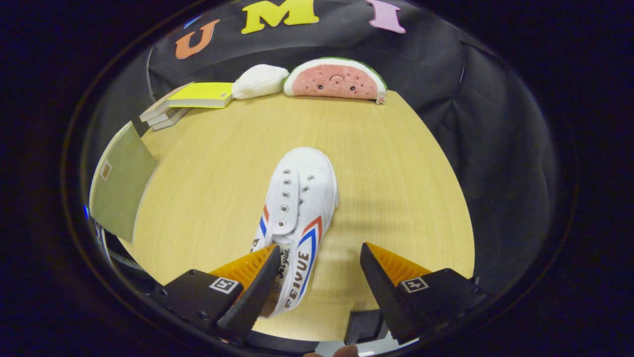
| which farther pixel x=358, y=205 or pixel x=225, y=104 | Pixel x=225, y=104 |
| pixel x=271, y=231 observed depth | 14.3 cm |
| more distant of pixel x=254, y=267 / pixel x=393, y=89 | Pixel x=393, y=89 |
